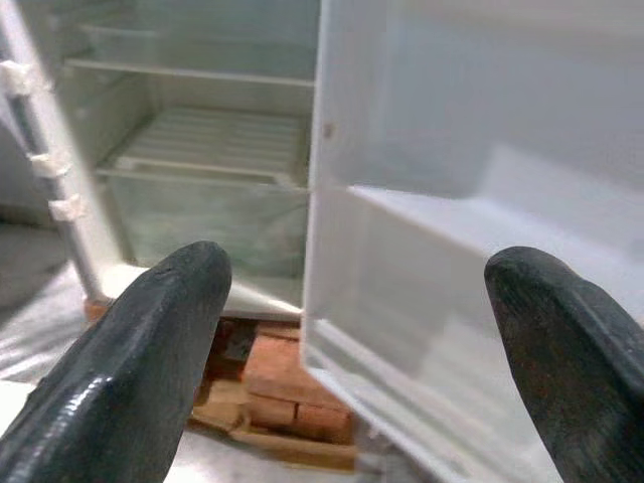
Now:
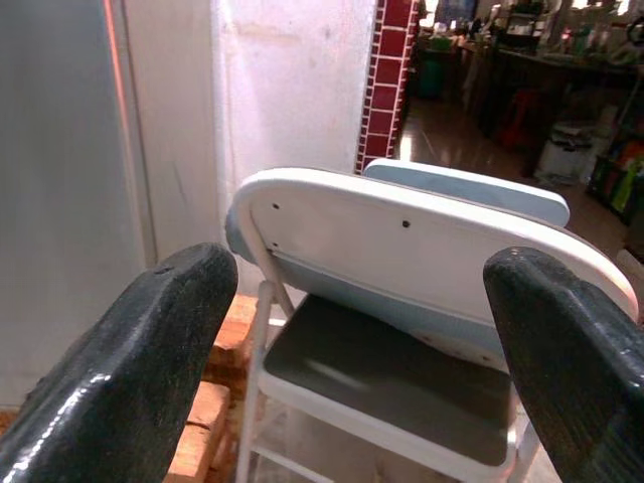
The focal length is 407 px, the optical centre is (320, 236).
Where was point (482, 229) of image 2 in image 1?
out of view
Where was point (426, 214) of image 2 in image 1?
out of view
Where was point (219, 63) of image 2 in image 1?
out of view
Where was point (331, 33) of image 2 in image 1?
out of view
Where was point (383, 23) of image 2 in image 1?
out of view
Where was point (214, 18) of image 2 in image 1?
out of view
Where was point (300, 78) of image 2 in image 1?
out of view
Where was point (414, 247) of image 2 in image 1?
out of view
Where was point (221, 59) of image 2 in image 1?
out of view
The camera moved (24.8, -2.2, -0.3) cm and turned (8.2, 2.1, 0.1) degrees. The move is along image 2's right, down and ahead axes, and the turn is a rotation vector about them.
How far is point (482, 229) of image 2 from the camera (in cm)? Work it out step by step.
Match in image 1: out of view, so can't triangulate
Depth: about 34.6 cm
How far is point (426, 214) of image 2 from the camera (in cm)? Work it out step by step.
Match in image 1: out of view, so can't triangulate
Depth: about 36.0 cm
